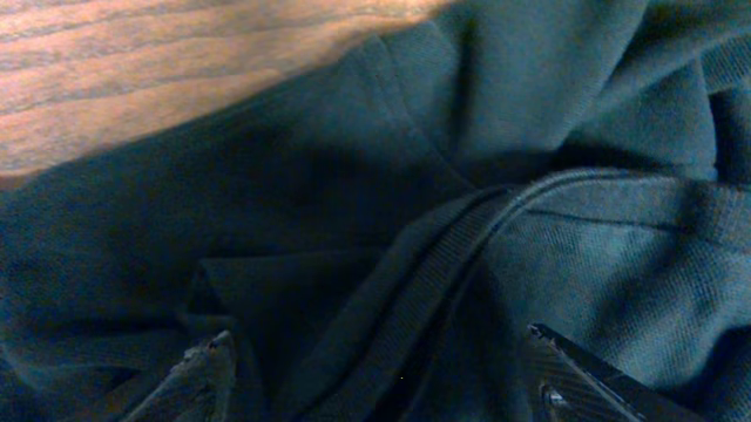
Input: My fingers vs the garment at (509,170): how far apart, left to right? Use a full sentence.
Output: The TCP must translate sideways to align with the garment, by 4.5 cm right.
Input: vertical distance from gripper axis to the garment (tool frame)? Use a full sentence.
Output: According to the wrist camera, the garment sits relative to the claw's center line at 2.8 cm up.
Input: What's the distance from my viewpoint to the garment? Use a full sentence.
Output: From where the picture was taken, the garment is about 12.8 cm away.
